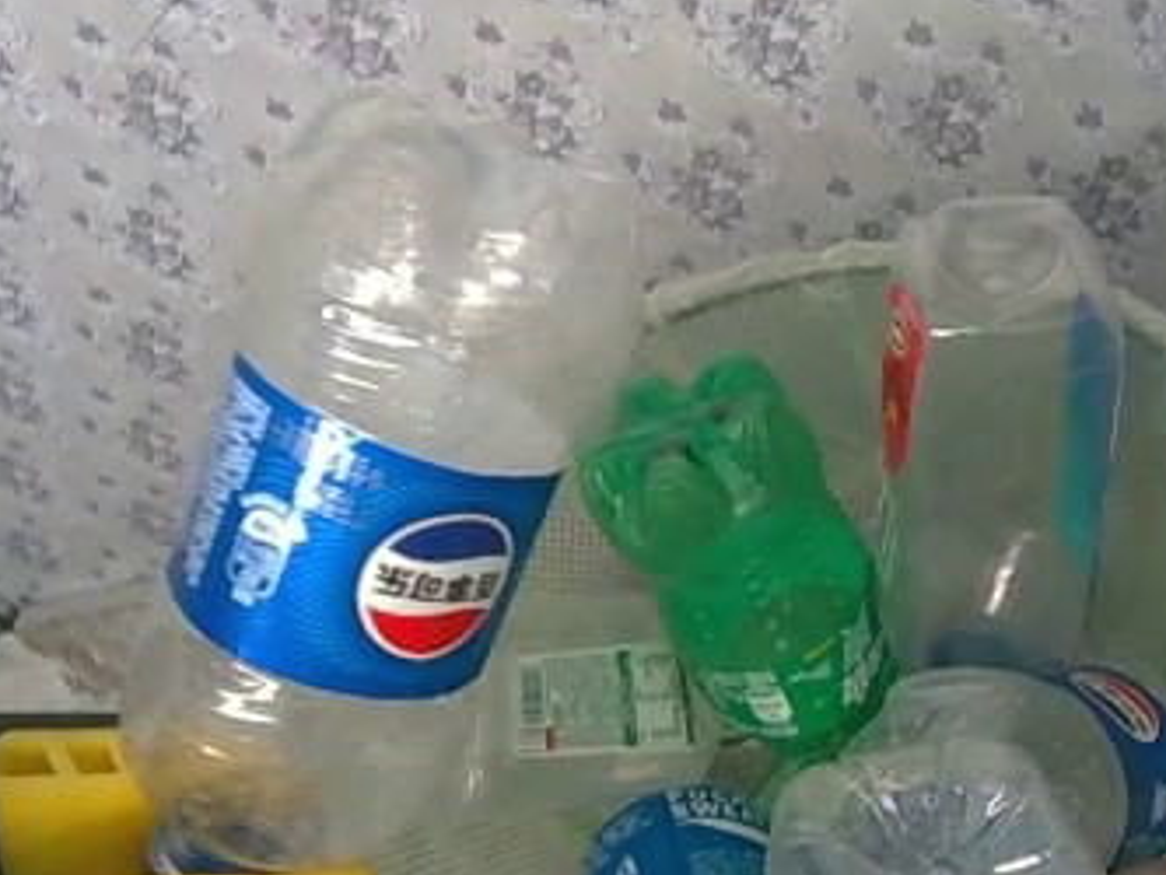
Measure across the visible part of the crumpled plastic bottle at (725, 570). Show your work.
Actual span ≈ 5.7 cm
Edge pixels: (659, 610), (840, 502)
Span in pixels = √((840 − 659)² + (610 − 502)²) = 211 px
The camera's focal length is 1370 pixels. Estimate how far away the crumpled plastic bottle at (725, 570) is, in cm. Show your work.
Distance = focal length × actual span ÷ span in pixels = 1370 × 5.7 ÷ 211 = 37.0 cm
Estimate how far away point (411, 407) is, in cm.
20.4
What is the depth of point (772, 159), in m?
0.633
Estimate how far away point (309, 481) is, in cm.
20.4
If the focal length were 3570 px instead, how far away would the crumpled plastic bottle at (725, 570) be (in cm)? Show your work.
Distance = focal length × actual span ÷ span in pixels = 3570 × 5.7 ÷ 211 = 96.4 cm
